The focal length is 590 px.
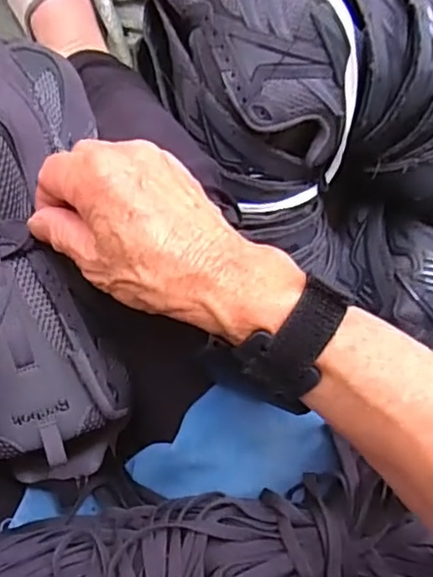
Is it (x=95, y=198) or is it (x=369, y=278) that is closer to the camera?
(x=95, y=198)

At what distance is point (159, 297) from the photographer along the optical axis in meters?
0.272

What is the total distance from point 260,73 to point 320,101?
57 mm

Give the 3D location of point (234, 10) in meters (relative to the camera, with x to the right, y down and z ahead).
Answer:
(0.009, -0.224, 0.559)

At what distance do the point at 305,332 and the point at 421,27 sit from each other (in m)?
0.414

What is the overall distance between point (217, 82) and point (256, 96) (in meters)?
0.038

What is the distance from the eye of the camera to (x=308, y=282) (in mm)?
275

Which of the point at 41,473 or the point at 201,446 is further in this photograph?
the point at 41,473

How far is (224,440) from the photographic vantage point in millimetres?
344

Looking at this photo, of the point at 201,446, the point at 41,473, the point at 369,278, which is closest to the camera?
the point at 201,446

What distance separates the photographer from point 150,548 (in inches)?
12.41

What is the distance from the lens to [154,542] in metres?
0.317

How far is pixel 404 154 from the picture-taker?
64.4 cm

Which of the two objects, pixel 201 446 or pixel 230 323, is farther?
pixel 201 446

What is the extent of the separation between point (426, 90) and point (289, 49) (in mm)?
133

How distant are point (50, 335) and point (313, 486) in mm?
174

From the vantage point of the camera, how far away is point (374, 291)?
714mm

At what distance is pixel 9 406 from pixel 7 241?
91mm

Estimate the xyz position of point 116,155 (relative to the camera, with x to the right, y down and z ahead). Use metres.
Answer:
(-0.047, -0.058, 0.280)

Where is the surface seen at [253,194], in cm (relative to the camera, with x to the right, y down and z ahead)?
(3.0, -8.4, 61.2)

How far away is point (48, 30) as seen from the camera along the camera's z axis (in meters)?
0.640

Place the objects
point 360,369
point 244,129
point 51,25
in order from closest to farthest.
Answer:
point 360,369 < point 244,129 < point 51,25

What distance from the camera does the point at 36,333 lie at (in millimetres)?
324
